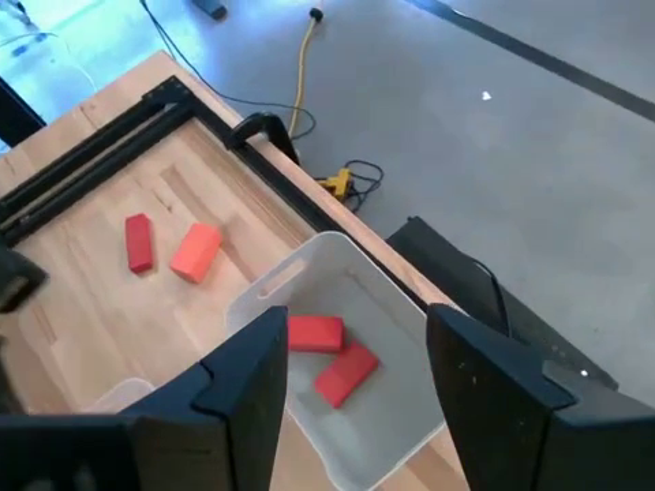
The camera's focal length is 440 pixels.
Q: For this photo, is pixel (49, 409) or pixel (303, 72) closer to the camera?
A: pixel (49, 409)
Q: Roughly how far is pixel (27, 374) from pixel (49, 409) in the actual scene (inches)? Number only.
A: 2.2
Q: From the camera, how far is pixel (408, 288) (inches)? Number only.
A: 18.0
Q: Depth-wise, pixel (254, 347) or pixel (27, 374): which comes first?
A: pixel (254, 347)
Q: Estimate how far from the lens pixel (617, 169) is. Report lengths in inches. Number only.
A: 57.3
